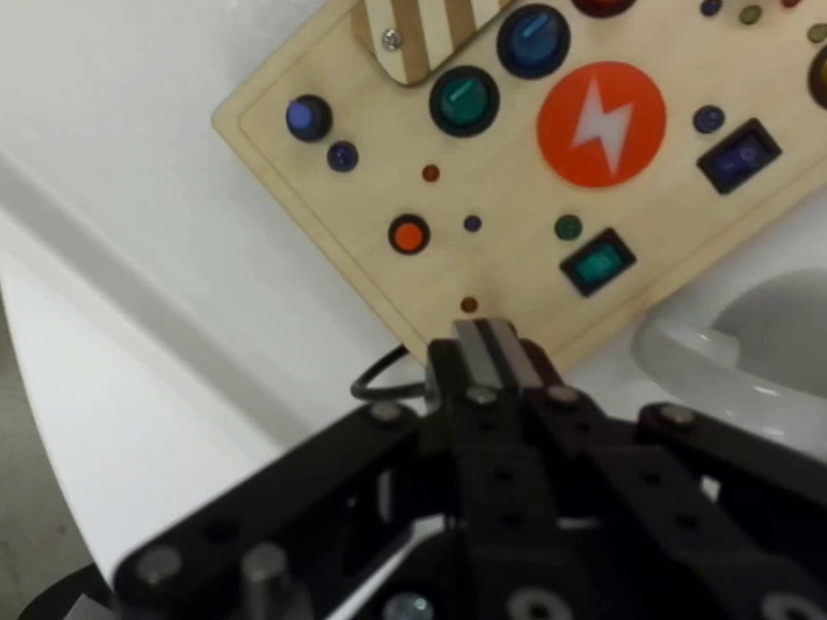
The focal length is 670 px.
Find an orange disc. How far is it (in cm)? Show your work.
Position in the image: (603, 111)
Endpoints: (537, 124), (666, 124)
Size in the image = 666 - 537 = 129 px
True size ≈ 3.8 cm
Depth = focal length · true size / size in the image = 670 · 3.8 / 129 = 19.7 cm
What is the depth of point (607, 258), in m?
0.22
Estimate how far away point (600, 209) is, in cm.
21.4
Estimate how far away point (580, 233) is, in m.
0.22
